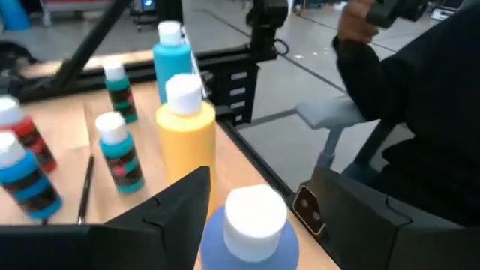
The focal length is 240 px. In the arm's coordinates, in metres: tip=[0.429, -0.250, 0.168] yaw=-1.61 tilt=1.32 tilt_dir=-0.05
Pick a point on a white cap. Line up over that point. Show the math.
White cap: pixel (255, 218)
Spot straight below the gripper: (262, 190)
Offset right in the picture ≈ -0.004 m
Offset up in the picture ≈ -0.014 m
Picture right, in the arm's axes = (cos(yaw), sin(yaw)) = (cos(-1.61), sin(-1.61)) = (-0.039, -0.999)
Picture up, in the arm's axes = (-sin(yaw), cos(yaw)) = (0.999, -0.039)
Move = offset right * picture right + offset up * picture up = -0.004 * (-0.039, -0.999) + (-0.014) * (0.999, -0.039) = (-0.014, 0.005) m
Goal = tip + move = (0.429, -0.250) + (-0.014, 0.005) = (0.415, -0.245) m
Length of the move = sqrt((-0.014)^2 + 0.005^2) = 0.015 m
Lined up to begin with (within 0.02 m)? 0.015 < 0.02, so yes
